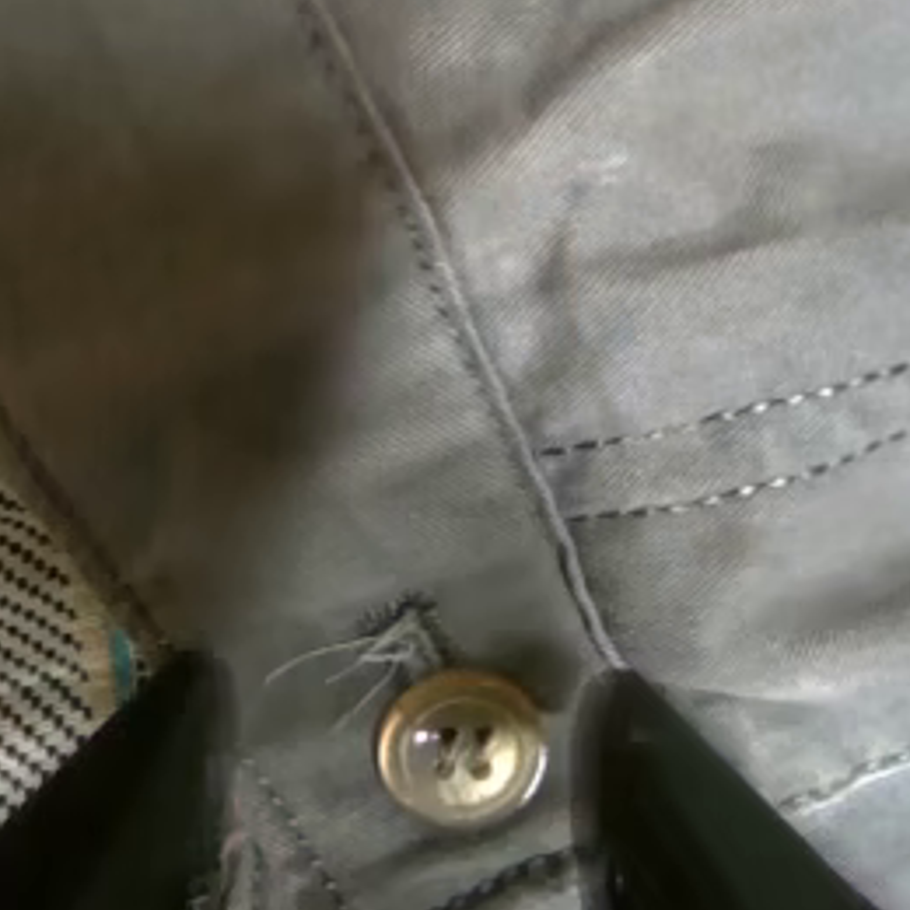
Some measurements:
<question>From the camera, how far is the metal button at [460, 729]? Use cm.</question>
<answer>11.2 cm</answer>
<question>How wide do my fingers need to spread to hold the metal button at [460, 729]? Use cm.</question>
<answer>1.7 cm</answer>
